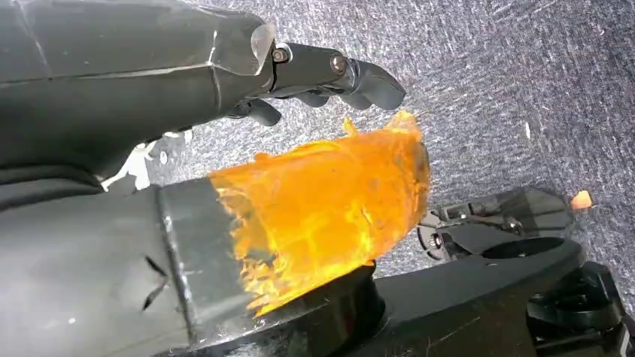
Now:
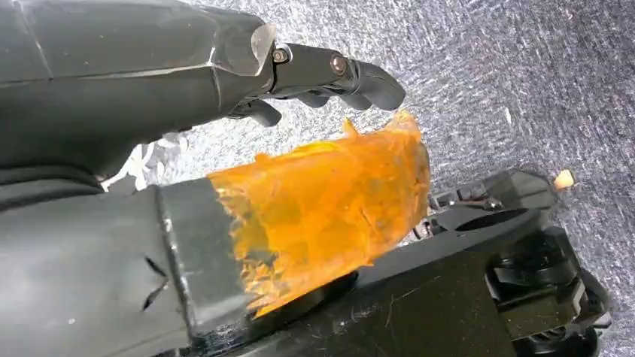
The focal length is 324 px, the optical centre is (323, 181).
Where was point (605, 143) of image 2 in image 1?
[628, 166]
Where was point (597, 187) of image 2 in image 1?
[616, 211]
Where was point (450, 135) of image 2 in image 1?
[465, 146]
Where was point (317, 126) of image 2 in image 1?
[327, 127]
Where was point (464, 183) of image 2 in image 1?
[476, 196]
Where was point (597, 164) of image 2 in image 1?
[618, 187]
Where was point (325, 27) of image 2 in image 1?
[342, 26]
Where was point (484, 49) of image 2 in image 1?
[507, 60]
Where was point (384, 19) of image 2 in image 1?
[405, 22]
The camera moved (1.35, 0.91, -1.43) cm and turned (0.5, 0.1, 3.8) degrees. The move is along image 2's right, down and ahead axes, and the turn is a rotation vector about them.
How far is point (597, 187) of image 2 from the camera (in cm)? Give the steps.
Same point in image 1: (616, 211)
Lens distortion: small
Without the rotation = (616, 211) rotated by (-0.5, -0.1, -3.8) degrees = (617, 194)
Shift in x = 617 - 597 = 20 px
Pixels from centre = 617 - 323 = 294 px
Depth = (focal length * move right - pixels from centre * move ahead) / shift = (324 * 1.35 - 294 * (-1.43)) / 20 = (437.4 - (-420.42)) / 20 = 857.82 / 20 = 42.9 cm
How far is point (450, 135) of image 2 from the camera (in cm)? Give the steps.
Same point in image 1: (465, 146)
Lens distortion: small
Without the rotation = (465, 146) rotated by (-0.5, -0.1, -3.8) degrees = (462, 140)
Shift in x = 462 - 450 = 12 px
Pixels from centre = 462 - 323 = 139 px
Depth = (focal length * move right - pixels from centre * move ahead) / shift = (324 * 1.35 - 139 * (-1.43)) / 12 = (437.4 - (-198.77)) / 12 = 636.17 / 12 = 53.0 cm
